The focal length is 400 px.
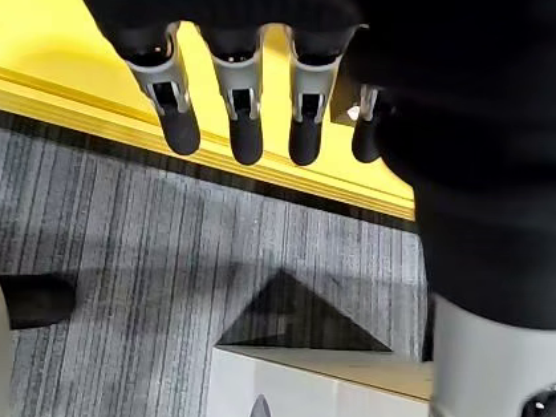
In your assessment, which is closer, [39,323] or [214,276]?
[39,323]

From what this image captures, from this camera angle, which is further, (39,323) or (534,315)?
(39,323)

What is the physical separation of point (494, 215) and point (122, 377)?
59.1 cm

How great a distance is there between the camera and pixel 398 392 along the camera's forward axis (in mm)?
250

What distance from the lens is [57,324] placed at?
530mm

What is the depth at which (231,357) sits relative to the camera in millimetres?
526

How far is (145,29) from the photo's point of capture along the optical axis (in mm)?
90

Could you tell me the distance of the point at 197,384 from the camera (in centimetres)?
57.6

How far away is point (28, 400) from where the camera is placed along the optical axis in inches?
19.52

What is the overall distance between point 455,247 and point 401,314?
0.74 meters

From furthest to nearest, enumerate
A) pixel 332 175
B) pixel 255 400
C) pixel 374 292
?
pixel 374 292 → pixel 332 175 → pixel 255 400

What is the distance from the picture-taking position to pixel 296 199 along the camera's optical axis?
0.72 m

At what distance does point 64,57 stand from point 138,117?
8.2 cm

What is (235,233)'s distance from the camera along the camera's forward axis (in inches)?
25.97

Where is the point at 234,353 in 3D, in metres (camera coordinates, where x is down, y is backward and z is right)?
(0.195, -0.520, -0.058)

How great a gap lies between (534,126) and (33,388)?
24.13 inches

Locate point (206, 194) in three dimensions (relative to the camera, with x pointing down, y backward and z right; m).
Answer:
(-0.021, -0.659, -0.114)

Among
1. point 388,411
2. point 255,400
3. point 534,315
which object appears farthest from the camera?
point 255,400

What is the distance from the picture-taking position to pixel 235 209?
2.201ft

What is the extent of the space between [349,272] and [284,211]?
16.6 centimetres

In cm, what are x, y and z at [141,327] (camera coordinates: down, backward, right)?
(17.1, -56.9, -19.5)

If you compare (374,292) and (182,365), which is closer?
(182,365)

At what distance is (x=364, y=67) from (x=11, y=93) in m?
0.44
